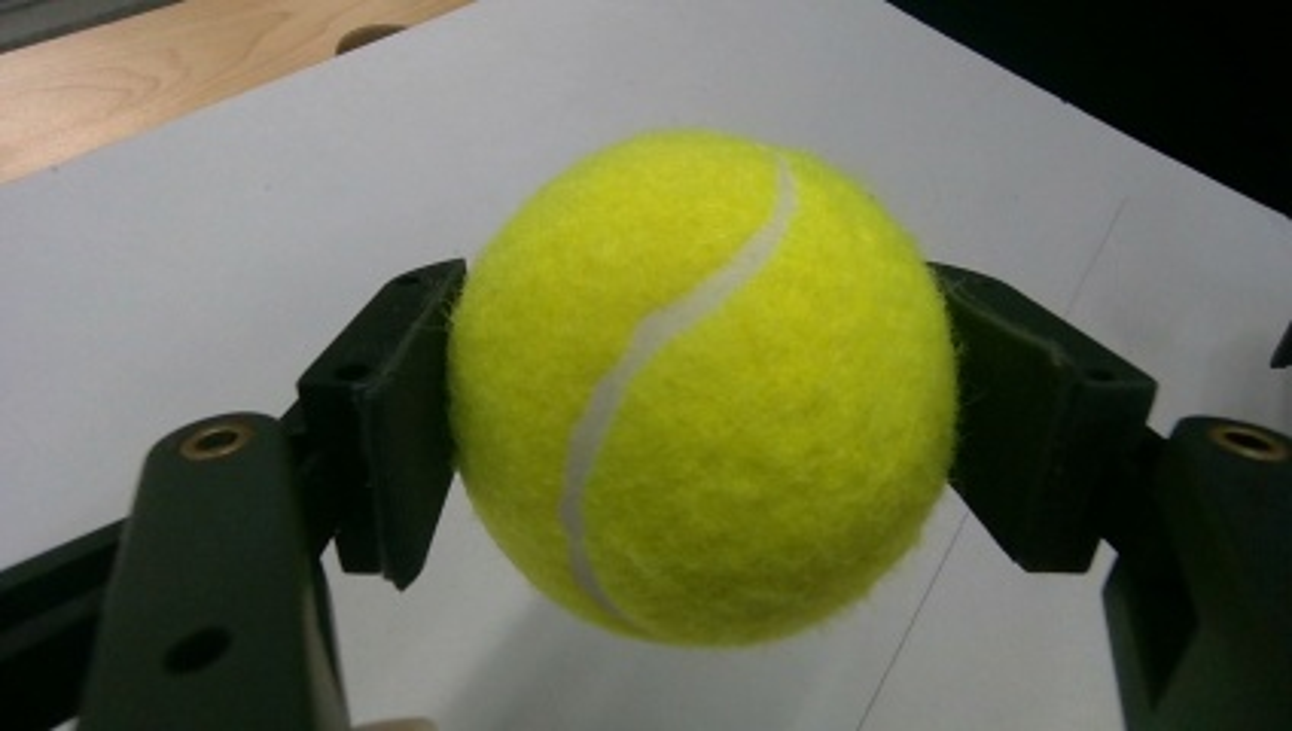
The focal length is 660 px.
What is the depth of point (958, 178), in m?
0.313
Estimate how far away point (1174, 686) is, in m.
0.062
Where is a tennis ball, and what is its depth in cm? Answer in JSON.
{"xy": [702, 357], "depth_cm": 7.3}
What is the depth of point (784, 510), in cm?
7.4
